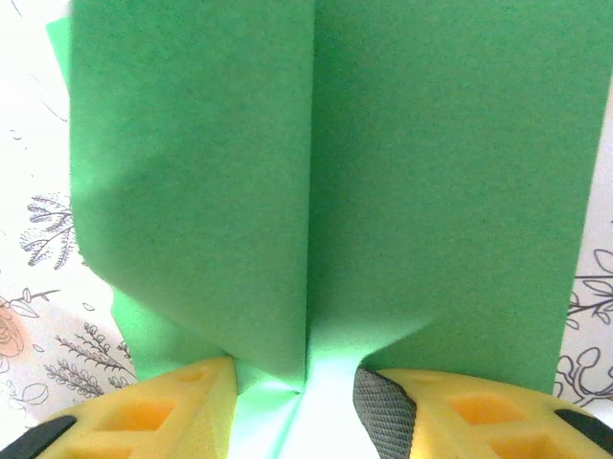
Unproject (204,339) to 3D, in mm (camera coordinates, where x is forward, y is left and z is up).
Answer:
(89, 25, -27)

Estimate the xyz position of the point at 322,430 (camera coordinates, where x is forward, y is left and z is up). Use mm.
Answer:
(99, -3, -54)

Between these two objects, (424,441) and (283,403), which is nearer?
(424,441)

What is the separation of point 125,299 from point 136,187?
0.04m

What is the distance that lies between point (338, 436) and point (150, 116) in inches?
3.51

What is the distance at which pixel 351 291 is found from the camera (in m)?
0.08

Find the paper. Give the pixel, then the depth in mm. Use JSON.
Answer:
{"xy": [316, 172], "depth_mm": 70}

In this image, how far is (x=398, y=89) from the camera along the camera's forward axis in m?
0.06

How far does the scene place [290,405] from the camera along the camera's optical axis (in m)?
0.10

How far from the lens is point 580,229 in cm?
6.1

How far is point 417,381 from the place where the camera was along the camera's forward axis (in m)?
0.07

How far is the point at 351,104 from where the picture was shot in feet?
0.21

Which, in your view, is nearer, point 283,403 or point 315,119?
point 315,119

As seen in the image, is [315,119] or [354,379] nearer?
[315,119]

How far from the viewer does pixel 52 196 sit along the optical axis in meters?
0.10

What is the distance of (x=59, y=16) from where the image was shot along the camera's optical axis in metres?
0.07

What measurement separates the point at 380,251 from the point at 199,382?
0.04m
